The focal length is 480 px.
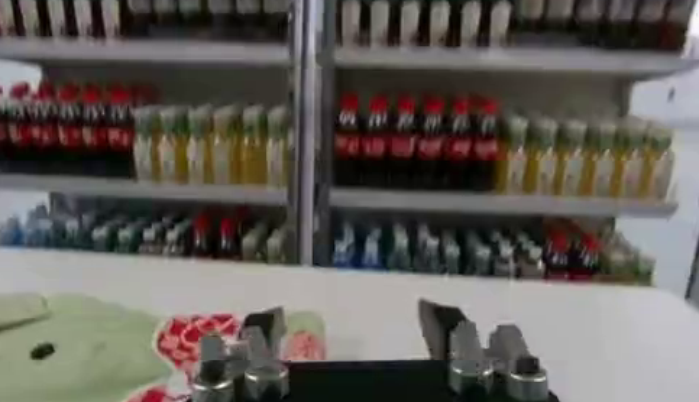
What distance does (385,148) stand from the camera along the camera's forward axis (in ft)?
3.514

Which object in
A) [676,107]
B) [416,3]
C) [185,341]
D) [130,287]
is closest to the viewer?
[185,341]

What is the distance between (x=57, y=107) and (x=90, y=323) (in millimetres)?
910

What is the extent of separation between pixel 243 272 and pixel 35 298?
7.12 inches

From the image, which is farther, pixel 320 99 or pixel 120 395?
pixel 320 99

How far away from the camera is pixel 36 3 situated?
1.125 m

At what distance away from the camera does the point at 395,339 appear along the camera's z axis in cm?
37.0

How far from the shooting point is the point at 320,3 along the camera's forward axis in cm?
108.8

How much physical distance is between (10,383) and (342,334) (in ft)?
0.738

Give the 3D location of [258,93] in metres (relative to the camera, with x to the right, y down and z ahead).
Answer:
(-0.240, -0.282, 1.268)

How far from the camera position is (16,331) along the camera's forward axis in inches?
14.01

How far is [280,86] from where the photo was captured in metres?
1.265

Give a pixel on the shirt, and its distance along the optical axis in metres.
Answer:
[6,394], 0.289 metres

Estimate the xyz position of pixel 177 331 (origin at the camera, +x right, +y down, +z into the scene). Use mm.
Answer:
(-134, 102, 366)

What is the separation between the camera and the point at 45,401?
284mm

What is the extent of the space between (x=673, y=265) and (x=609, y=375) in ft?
5.710

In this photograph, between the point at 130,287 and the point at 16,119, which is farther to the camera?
the point at 16,119

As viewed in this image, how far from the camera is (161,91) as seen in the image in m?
1.273
